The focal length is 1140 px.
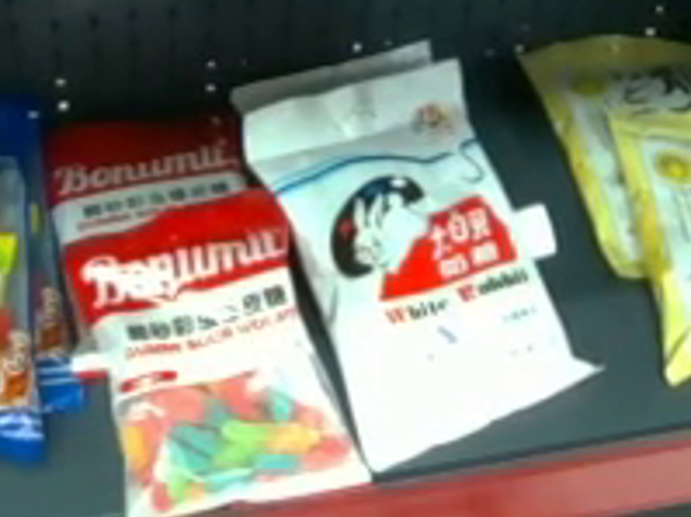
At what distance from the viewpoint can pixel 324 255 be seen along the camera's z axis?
632 mm

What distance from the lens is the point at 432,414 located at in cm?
61.6

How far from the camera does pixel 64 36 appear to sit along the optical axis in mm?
678

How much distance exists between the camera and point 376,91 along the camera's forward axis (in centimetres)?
68.6

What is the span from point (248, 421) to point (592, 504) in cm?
20.2

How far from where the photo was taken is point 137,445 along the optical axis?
0.58 metres

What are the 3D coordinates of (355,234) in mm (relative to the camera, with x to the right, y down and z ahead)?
(2, -12, 637)

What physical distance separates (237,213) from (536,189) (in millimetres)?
203

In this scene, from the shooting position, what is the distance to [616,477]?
25.40 inches

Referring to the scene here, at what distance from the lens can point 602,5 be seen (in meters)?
0.79

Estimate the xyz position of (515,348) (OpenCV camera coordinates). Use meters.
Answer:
(0.089, 0.051, 0.637)

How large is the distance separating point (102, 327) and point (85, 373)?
2.7cm

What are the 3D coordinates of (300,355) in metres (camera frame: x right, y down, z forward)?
(-0.028, 0.053, 0.608)

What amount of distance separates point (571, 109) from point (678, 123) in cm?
6.7

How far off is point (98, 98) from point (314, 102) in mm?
152

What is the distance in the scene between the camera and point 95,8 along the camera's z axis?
0.67 meters

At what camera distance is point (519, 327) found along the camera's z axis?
64.0cm
